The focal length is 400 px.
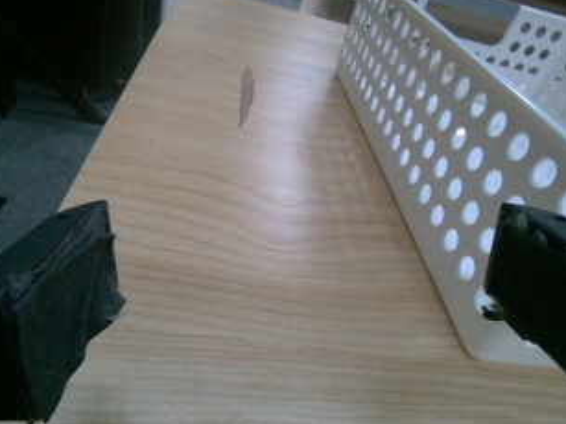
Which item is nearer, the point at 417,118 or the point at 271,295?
the point at 271,295

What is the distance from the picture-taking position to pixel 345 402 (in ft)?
0.426

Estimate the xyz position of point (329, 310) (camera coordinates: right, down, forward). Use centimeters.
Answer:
(1.7, 3.8, 15.5)

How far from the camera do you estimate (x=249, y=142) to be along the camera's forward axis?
0.748ft

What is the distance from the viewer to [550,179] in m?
0.126

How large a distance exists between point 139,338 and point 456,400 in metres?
0.110

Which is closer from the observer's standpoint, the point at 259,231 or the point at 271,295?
the point at 271,295

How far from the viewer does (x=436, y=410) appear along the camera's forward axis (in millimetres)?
137

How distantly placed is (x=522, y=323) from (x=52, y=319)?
9.4 cm

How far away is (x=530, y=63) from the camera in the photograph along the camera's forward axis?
361mm

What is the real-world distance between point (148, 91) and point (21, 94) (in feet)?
4.377

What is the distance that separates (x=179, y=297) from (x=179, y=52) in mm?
218

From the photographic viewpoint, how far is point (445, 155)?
7.05 inches

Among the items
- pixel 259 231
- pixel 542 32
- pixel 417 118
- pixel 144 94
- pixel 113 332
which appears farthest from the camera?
pixel 542 32

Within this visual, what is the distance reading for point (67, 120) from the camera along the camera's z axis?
1246 mm

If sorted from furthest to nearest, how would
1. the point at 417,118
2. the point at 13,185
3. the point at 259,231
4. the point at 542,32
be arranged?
the point at 13,185
the point at 542,32
the point at 417,118
the point at 259,231

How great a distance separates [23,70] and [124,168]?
135.9 centimetres

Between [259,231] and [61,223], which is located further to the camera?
[259,231]

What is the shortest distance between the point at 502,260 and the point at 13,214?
1.086 metres

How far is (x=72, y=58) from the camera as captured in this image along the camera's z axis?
4.031 feet

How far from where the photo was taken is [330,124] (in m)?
0.272

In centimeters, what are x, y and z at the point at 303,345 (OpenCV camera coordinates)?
(0.7, 4.7, 14.1)

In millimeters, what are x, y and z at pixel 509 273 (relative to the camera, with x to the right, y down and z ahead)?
(50, 14, 92)
